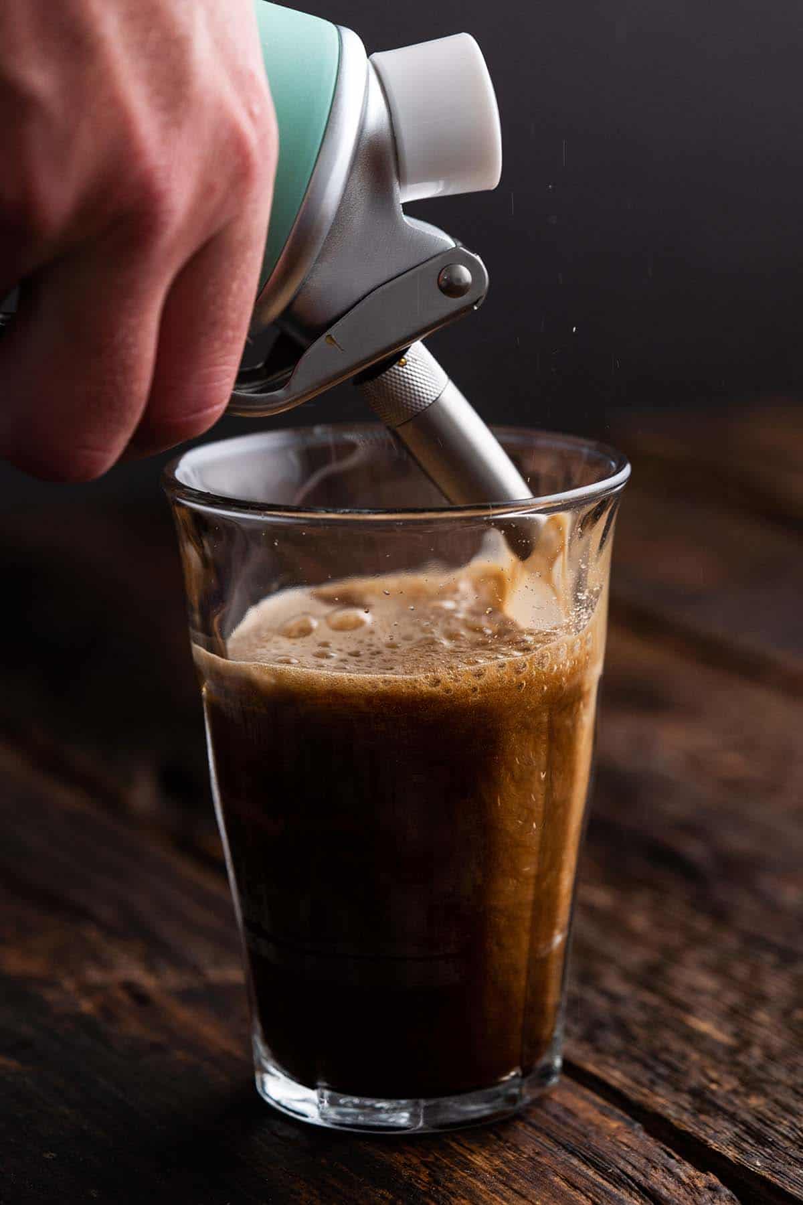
The camera sees the clear glass tumbler at a depth of 401 millimetres.
In this image, the depth of the glass base is roughly 419 millimetres.
Looking through the camera, the metal lever is about 397 millimetres away.
The camera sees the white nozzle cap at a depth of 388 millimetres.
The depth of the point at (225, 279) is 355 millimetres.
